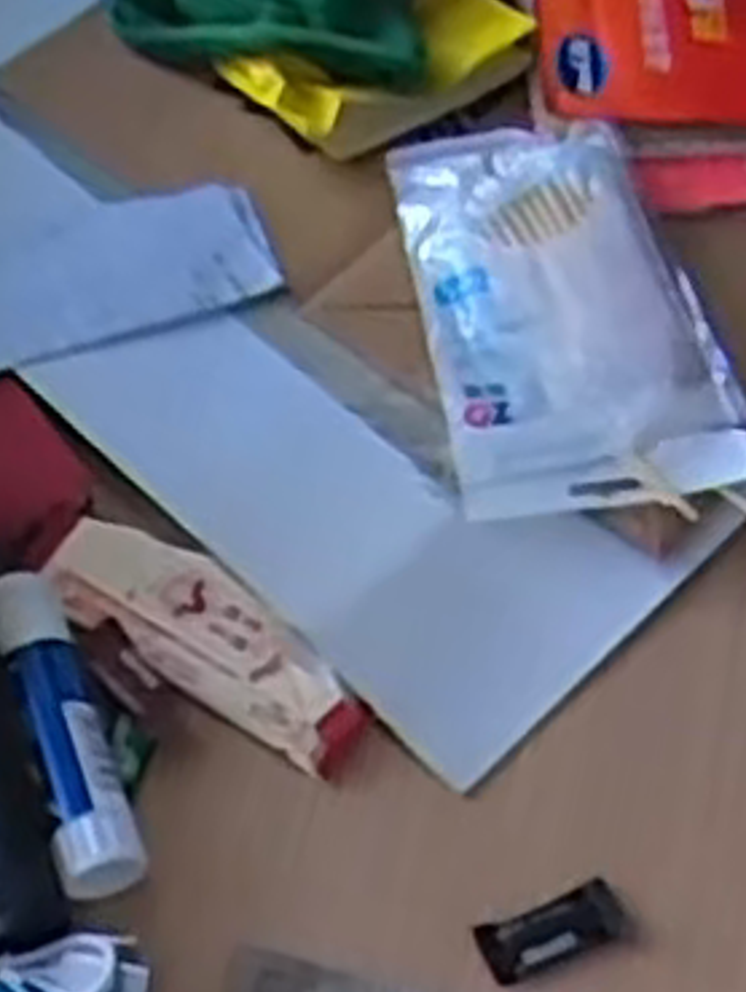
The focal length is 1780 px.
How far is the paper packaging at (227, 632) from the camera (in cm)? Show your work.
Edge pixels: (66, 537), (349, 755)
Actual size ≈ 11.1 cm
Size in the image = √((349 − 66)² + (755 − 537)²) = 357 px
Depth = focal length × actual size / size in the image = 1780 × 11.1 / 357 = 55.3 cm
